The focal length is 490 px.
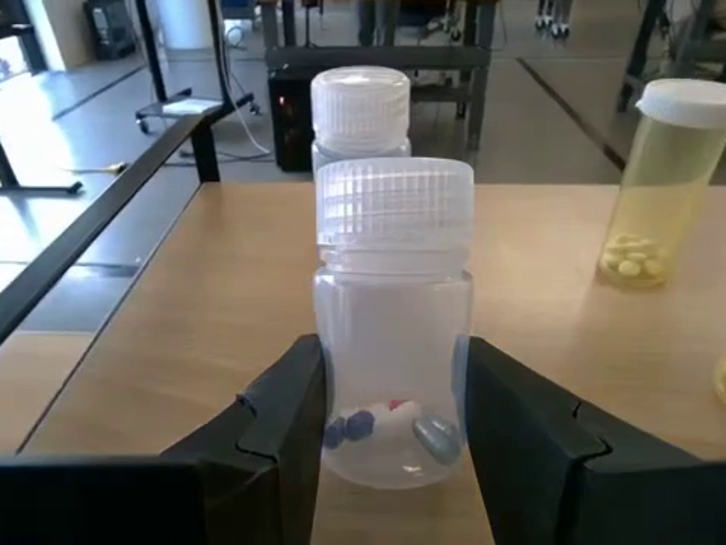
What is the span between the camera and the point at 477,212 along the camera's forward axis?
211 mm

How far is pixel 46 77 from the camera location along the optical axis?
4.207m

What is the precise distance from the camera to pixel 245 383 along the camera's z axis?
13.4 centimetres

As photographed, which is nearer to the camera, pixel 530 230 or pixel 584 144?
pixel 530 230

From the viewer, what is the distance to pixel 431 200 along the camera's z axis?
3.53 inches

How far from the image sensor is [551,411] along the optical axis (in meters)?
0.072

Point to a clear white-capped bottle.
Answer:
(392, 321)

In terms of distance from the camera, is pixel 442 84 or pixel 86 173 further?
pixel 442 84

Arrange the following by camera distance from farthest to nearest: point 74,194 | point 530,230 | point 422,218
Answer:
point 74,194, point 530,230, point 422,218

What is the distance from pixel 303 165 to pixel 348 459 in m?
2.648

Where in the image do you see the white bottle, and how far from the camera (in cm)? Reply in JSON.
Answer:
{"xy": [360, 112], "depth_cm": 15.2}

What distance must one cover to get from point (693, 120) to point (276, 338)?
0.434 feet

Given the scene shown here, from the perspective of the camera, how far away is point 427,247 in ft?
0.295

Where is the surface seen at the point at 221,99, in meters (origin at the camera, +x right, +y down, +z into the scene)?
(-0.968, -1.185, 3.340)

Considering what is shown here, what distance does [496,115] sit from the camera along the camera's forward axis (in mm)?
3267

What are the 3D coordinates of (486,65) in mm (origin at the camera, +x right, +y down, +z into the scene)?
(667, -1118, 2663)

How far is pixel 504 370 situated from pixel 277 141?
8.662 feet

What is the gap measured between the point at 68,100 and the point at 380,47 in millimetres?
2542

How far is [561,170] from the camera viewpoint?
259.4 cm
